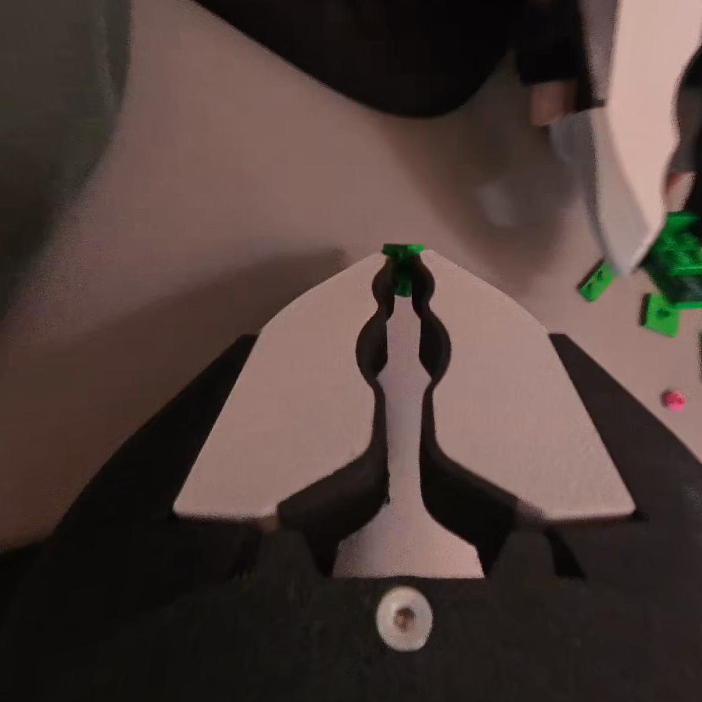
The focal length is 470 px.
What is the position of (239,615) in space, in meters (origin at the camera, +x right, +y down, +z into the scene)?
(-0.011, 0.027, 0.056)

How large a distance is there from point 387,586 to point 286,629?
0.011 meters

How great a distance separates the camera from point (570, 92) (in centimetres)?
13.3

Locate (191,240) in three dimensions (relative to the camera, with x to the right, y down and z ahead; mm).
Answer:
(-56, -42, 174)

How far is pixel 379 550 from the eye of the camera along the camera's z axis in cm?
17.3

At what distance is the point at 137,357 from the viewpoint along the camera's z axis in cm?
16.9

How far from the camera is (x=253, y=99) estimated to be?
181 mm

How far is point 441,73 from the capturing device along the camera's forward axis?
0.583 ft

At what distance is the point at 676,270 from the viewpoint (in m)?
0.129

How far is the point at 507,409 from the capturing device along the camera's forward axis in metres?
0.078

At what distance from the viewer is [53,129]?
136 millimetres

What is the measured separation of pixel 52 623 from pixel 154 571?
0.010 m

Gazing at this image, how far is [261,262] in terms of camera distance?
17.7cm

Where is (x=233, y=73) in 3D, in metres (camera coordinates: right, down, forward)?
(-0.046, -0.113, 0.181)
